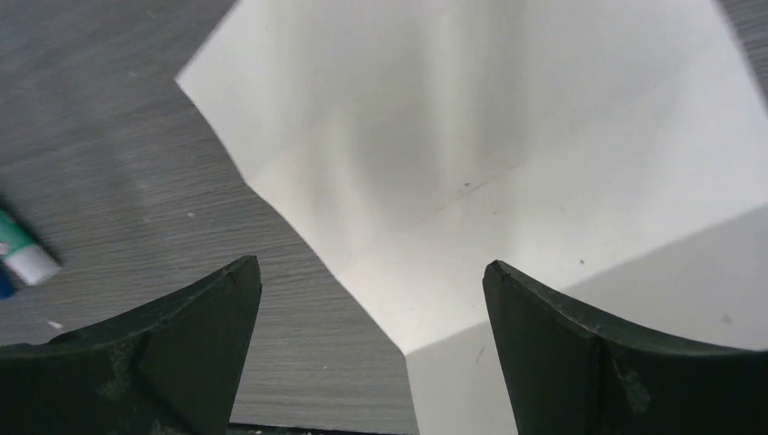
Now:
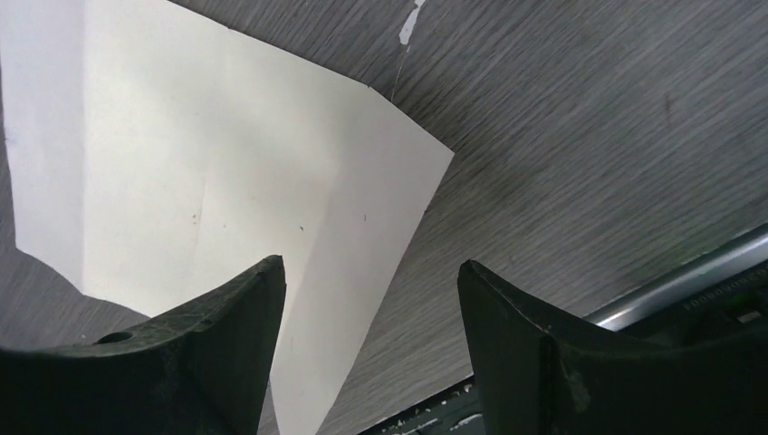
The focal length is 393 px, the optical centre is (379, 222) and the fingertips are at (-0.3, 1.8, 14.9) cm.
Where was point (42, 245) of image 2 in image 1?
[218, 93]
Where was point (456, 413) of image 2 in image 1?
out of view
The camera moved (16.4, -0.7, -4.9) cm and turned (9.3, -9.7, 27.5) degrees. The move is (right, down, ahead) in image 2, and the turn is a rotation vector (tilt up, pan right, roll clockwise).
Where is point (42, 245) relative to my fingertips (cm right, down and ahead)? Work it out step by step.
Match in image 1: (218, 93)
Lens distortion: small
Without the rotation = (218, 93) rotated by (-9.3, 9.7, -27.5) degrees = (269, 230)
Disparity in x = 269 - 42 = 227 px
Pixels from centre = 269 - 379 = -110 px
Depth = (focal length × move right - pixels from centre × move ahead) / disparity = (393 × 16.4 - (-110) × (-4.9)) / 227 = (6445.2 - 539) / 227 = 5906.2 / 227 = 26.0 cm
Right of the camera ≈ -22.7 cm
Down from the camera ≈ 1.5 cm
Offset = (right, down, depth) - fingertips = (-22.7, 1.5, 26.0) - (-0.3, 1.8, 14.9) = (-22.4, -0.3, 11.1) cm
Would the fingertips close on that exact spot? no
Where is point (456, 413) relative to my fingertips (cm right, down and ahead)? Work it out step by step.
Match in image 1: out of view, so can't triangulate
Estimated depth ≈ 22.5 cm
Right of the camera = (x - centre x) × depth / focal length = (456 - 379) × 22.5 / 393 = 4.4 cm
Down from the camera = (y - centre y) × depth / focal length = (413 - 222) × 22.5 / 393 = 10.9 cm
Offset = (right, down, depth) - fingertips = (4.4, 10.9, 22.5) - (-0.3, 1.8, 14.9) = (4.7, 9.1, 7.6) cm
Would the fingertips close on that exact spot? no
